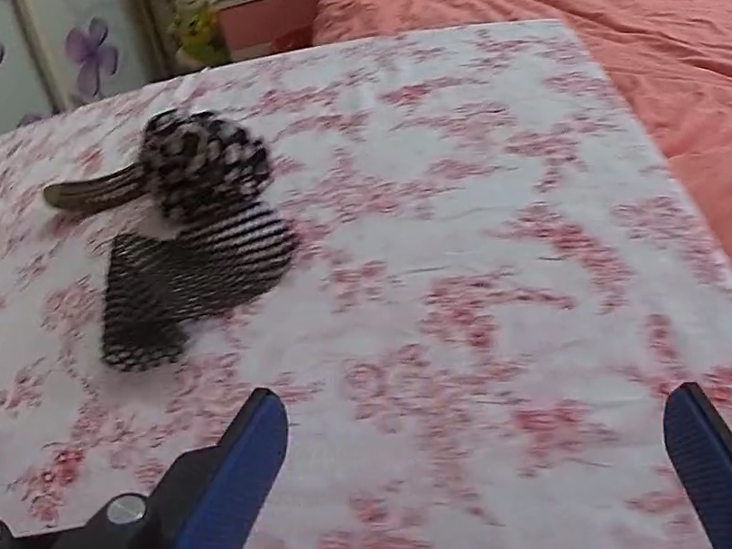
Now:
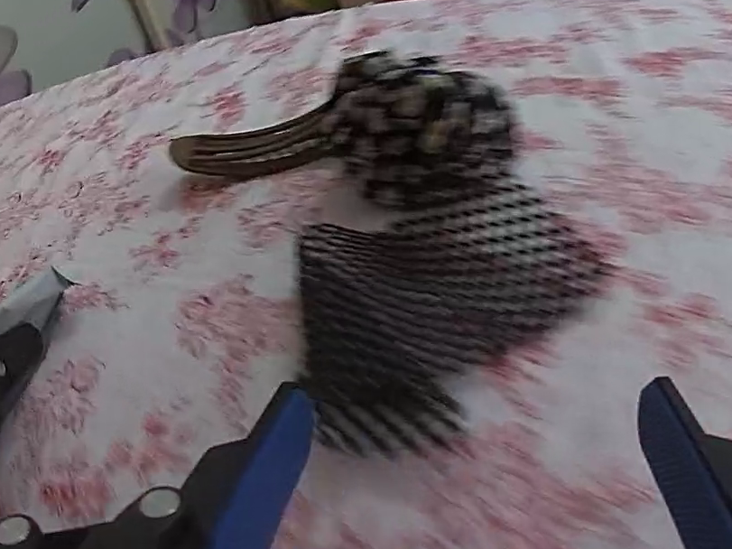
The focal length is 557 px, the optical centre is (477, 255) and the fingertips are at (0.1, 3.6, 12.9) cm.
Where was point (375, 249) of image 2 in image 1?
[161, 250]
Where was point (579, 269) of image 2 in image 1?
[287, 251]
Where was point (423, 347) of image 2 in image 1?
[180, 307]
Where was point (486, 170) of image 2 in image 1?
[242, 189]
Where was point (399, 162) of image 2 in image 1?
[179, 188]
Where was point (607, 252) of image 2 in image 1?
[313, 238]
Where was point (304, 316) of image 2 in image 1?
[107, 295]
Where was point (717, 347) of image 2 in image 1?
[378, 295]
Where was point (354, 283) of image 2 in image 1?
[142, 272]
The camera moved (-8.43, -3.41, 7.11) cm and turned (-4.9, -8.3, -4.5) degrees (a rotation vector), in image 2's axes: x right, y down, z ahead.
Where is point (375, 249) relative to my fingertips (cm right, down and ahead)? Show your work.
Same point in image 1: (161, 250)
Lens distortion: too large to triangulate
Depth by eye: about 20.4 cm
Right of the camera = (x - centre x) * depth / focal length = (375 - 477) * 20.4 / 557 = -3.7 cm
Down from the camera = (y - centre y) * depth / focal length = (249 - 255) * 20.4 / 557 = -0.2 cm
From the fingertips = (right, down, depth) - fingertips = (-3.7, -0.2, 20.4) - (0.1, 3.6, 12.9) = (-3.8, -3.8, 7.5) cm
Between the fingers? no
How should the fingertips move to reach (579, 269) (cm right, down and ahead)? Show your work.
Same point in image 1: (287, 251)
Lens distortion: small
Corrected for the turn = (287, 251) rotated by (4.9, 8.3, 4.5) degrees = (375, 193)
Shift in x = 375 - 579 = -204 px
Pixels from centre = 375 - 477 = -102 px
Depth = (focal length * move right - pixels from centre * move ahead) / shift = (557 * (-8.43) - (-102) * 7.11) / (-204) = (-4695.51 - (-725.22)) / (-204) = -3970.29 / (-204) = 19.5 cm
Right of the camera = (x - centre x) * depth / focal length = (579 - 477) * 19.5 / 557 = 3.6 cm
Down from the camera = (y - centre y) * depth / focal length = (269 - 255) * 19.5 / 557 = 0.5 cm
From the fingertips = (right, down, depth) - fingertips = (3.6, 0.5, 19.5) - (0.1, 3.6, 12.9) = (3.5, -3.1, 6.6) cm
Between the fingers? no
